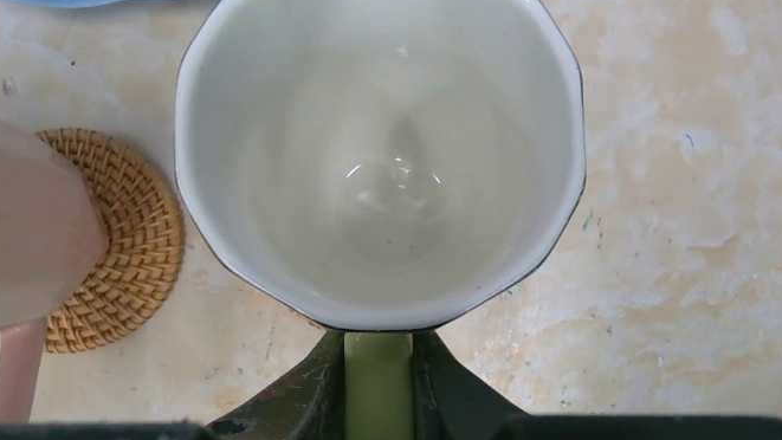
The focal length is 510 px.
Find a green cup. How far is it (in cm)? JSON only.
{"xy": [382, 147], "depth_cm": 13.8}
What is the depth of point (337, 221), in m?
0.137
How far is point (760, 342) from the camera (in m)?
0.251
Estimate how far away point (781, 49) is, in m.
0.250
